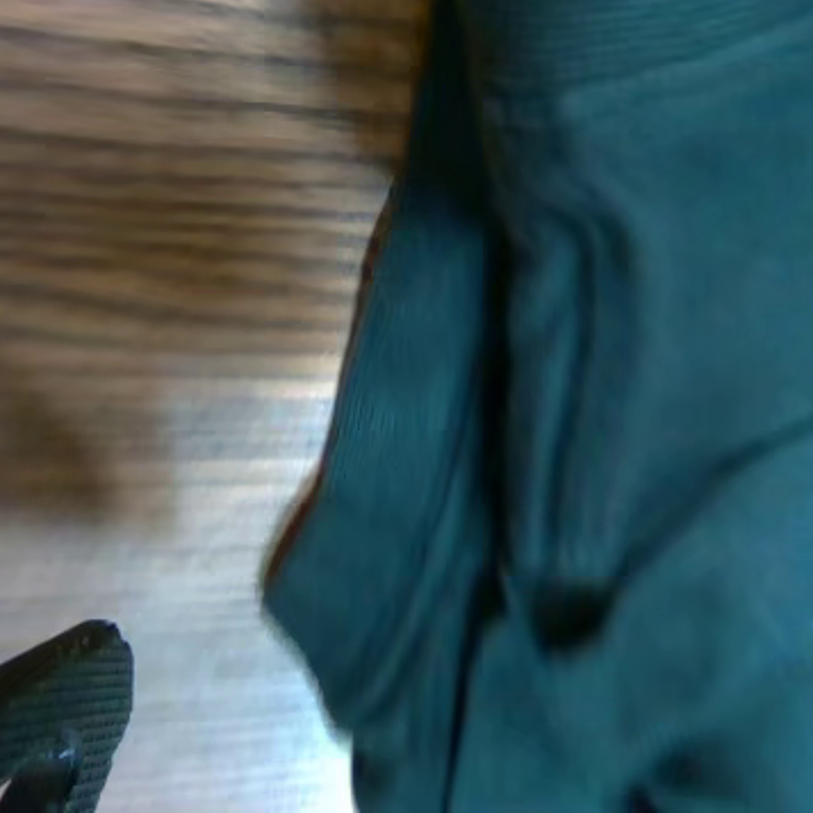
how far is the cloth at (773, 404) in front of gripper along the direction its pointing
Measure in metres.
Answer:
That'd be 0.042 m.
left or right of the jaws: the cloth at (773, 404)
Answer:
Should be right.
